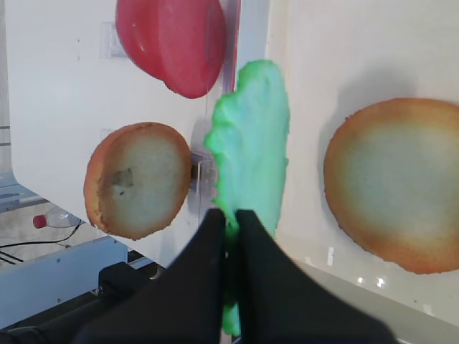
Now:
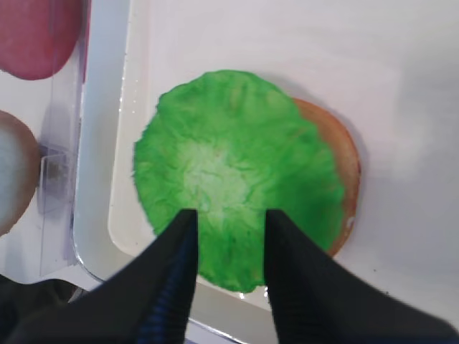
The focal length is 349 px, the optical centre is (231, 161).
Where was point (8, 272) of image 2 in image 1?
[161, 261]
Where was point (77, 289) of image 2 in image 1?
hidden
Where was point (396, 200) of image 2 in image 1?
out of view
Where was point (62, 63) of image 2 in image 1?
[213, 83]
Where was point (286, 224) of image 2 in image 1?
on the gripper
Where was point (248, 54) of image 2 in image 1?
[385, 57]
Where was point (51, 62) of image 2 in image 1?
[206, 83]
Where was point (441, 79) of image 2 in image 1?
out of view
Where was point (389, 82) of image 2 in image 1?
out of view
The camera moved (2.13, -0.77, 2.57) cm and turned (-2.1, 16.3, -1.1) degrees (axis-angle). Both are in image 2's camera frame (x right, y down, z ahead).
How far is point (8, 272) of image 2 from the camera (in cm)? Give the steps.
Same point in image 1: (161, 261)
Lens distortion: small
Corrected for the turn = (161, 261) rotated by (2.1, -16.3, 1.1) degrees = (48, 255)
Disparity in x = 48 - 8 = 40 px
Pixels from centre = 48 - 231 = -183 px
Depth = (focal length × move right - pixels from centre × move ahead) / disparity = (349 × 2.13 - (-183) × 2.57) / 40 = (743.37 - (-470.31)) / 40 = 1213.68 / 40 = 30.3 cm
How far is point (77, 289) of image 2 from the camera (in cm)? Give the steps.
Same point in image 1: hidden, so can't triangulate
Depth ≈ 28.9 cm
